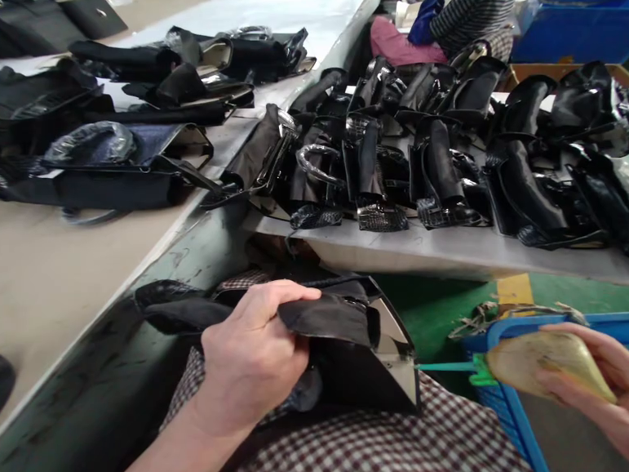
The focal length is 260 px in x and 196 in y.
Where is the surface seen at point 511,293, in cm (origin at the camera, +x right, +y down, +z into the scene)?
(81.4, 31.6, 99.8)

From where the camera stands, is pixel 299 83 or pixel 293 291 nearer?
pixel 293 291

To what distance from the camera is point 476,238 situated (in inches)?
18.90

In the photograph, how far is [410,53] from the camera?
1.019 m

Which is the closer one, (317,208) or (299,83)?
(317,208)

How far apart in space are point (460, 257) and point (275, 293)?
40.0 centimetres

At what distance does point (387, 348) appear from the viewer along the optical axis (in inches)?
12.08

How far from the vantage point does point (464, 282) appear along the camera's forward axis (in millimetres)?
1047

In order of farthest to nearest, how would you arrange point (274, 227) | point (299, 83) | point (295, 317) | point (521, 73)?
point (521, 73), point (299, 83), point (274, 227), point (295, 317)

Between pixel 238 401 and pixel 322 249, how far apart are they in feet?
2.174

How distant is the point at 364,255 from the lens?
759mm

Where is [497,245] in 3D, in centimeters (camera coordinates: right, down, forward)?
(36.0, 2.5, 46.7)

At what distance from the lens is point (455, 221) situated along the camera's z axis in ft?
1.326

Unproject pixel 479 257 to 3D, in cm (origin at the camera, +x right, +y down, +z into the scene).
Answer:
(31.4, 5.4, 45.8)

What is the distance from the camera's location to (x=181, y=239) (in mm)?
430

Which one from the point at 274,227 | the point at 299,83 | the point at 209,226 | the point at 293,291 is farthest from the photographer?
the point at 299,83

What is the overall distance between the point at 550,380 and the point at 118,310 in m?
0.471

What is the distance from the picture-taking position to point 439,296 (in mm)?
1048

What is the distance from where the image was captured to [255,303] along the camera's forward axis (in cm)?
20.2

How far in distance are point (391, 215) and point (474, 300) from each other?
84.0 cm

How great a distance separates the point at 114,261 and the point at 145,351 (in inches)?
7.38

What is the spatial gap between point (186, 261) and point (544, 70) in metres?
1.797
